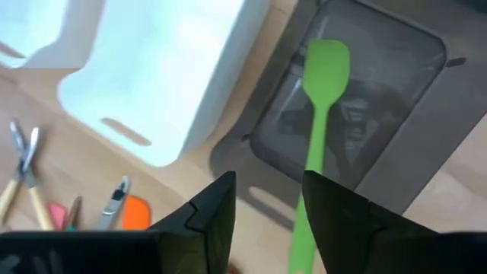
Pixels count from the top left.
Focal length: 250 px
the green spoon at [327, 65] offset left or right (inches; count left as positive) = -2.6
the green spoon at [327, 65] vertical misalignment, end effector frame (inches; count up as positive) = 1.6
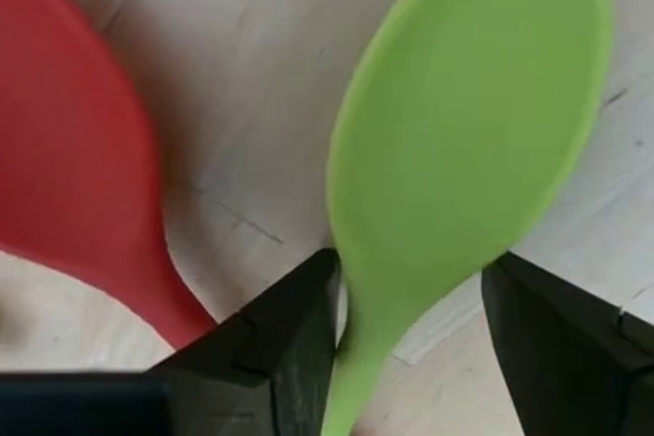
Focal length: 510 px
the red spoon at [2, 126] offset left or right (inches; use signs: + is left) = 2.7
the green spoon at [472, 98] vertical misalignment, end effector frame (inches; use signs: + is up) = 1.6
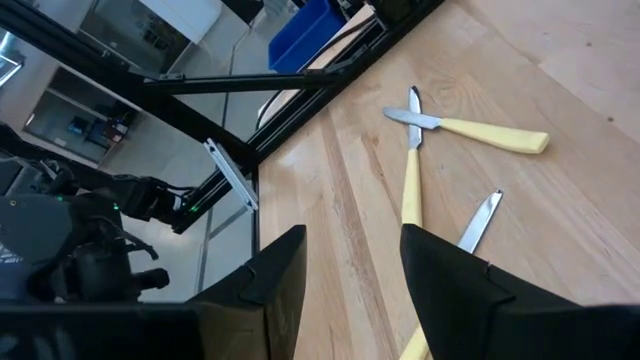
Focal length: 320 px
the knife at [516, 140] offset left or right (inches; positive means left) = -6.5
